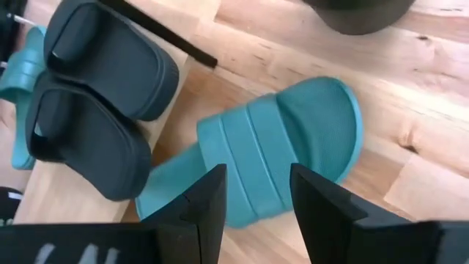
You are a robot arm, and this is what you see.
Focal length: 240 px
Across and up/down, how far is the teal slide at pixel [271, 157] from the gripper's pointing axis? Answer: 15mm to the right, 29mm down.
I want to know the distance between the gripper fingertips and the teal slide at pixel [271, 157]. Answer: About 81mm.
